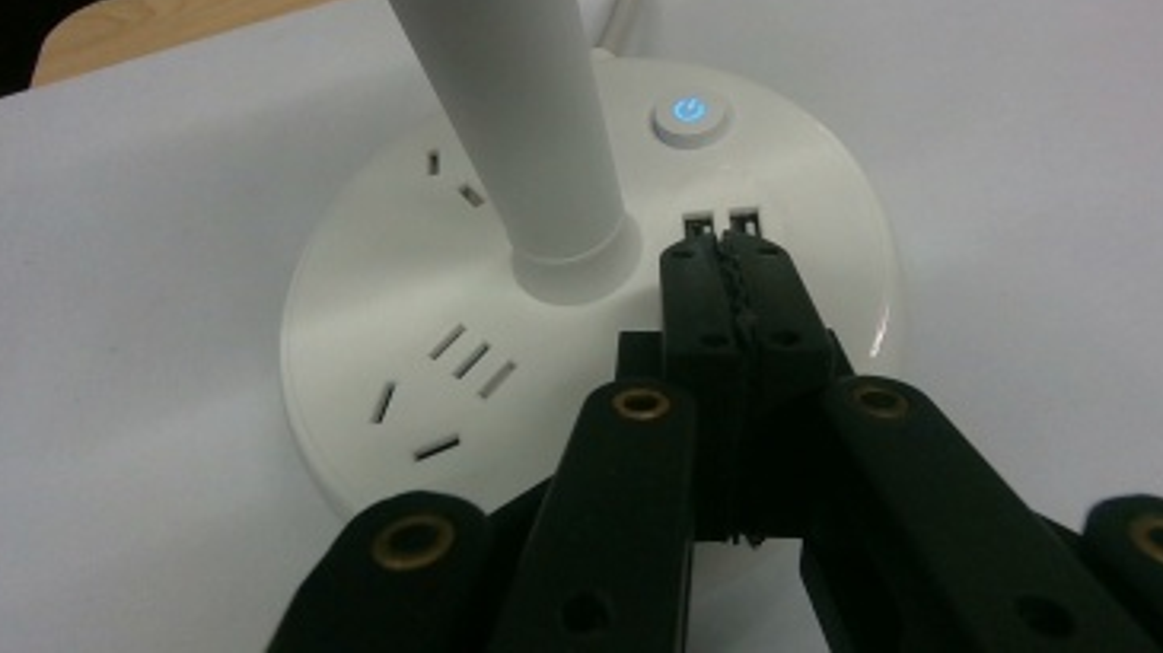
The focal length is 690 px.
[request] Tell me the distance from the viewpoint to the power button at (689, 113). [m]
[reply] 0.145 m
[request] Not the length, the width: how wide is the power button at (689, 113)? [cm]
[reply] 1.5 cm
